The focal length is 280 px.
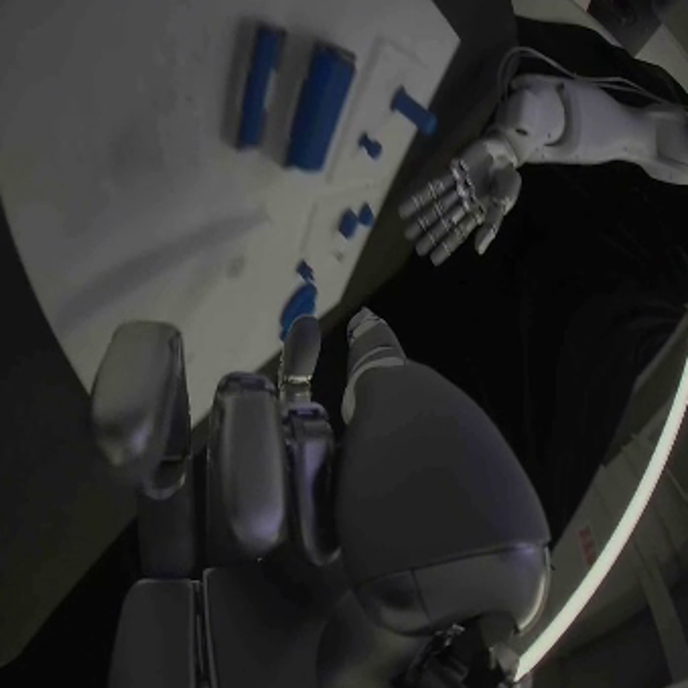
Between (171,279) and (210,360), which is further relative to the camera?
(210,360)

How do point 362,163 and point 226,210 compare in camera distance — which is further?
point 362,163

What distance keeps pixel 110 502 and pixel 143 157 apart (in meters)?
0.327

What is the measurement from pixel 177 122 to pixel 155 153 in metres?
0.016

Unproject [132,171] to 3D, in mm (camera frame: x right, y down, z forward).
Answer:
(-97, -67, 96)

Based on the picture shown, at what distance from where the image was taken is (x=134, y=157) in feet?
0.306

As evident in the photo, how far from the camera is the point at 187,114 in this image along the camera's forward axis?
10.3 cm

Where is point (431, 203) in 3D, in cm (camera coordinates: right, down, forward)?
(12.0, -15.7, 35.3)

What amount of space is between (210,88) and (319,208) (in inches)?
6.22

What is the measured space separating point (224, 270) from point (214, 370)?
11.0 centimetres

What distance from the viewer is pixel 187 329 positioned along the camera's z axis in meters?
0.195

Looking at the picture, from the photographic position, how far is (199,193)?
0.138 metres

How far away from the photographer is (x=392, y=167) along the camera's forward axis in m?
0.319

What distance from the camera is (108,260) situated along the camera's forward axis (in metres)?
0.109

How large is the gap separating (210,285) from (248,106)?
4.36 inches

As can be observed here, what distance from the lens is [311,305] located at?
0.351 m

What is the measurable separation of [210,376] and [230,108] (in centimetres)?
21.4

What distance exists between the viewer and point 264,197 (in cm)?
18.6

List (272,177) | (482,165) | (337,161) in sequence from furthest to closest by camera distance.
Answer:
(482,165) → (337,161) → (272,177)

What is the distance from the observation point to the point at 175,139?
106 millimetres

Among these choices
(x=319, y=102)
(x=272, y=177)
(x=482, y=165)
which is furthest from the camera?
(x=482, y=165)

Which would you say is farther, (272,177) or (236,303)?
(236,303)

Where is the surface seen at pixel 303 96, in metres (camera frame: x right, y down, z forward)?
(-0.023, -0.116, 0.136)
